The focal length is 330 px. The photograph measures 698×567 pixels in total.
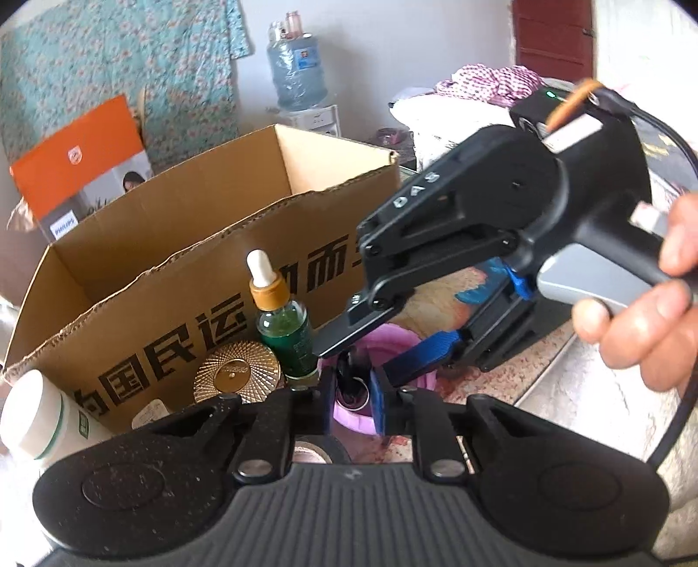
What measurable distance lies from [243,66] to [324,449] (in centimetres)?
182.3

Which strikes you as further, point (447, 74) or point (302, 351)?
point (447, 74)

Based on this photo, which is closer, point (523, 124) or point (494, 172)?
point (494, 172)

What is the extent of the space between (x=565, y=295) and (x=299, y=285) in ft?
0.542

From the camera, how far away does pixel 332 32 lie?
1.412m

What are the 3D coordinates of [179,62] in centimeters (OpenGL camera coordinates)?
(-84.9, 117.0, -112.5)

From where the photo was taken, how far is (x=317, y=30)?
137.0 cm

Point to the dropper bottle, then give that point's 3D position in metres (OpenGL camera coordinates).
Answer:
(286, 336), at (-0.040, -0.023, -0.196)

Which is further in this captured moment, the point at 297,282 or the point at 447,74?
the point at 447,74

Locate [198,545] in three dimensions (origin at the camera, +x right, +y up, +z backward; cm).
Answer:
(-2.4, -3.9, -3.6)

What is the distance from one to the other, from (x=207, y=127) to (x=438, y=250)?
1740 mm

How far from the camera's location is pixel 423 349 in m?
0.182

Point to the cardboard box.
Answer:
(175, 244)

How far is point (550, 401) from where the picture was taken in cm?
18.8

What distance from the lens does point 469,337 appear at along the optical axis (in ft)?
0.579

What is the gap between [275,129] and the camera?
350mm

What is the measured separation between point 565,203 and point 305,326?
0.527 feet

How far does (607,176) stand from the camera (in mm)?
100

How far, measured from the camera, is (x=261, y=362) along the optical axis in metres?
0.188
